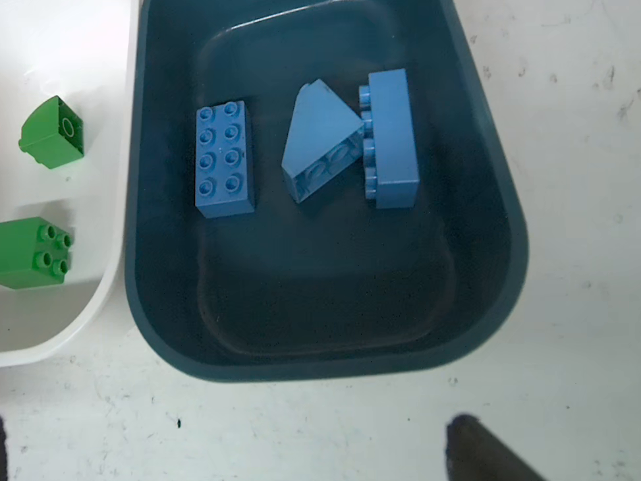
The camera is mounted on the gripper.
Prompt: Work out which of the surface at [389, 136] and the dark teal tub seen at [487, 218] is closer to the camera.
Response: The dark teal tub seen at [487, 218]

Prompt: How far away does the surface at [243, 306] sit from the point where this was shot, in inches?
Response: 9.7 inches

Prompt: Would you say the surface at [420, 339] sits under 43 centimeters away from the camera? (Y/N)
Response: Y

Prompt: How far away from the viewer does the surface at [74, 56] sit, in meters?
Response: 0.311 meters

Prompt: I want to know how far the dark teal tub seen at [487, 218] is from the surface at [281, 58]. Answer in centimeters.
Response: 16.7 centimeters

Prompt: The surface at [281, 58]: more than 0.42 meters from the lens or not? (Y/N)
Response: N

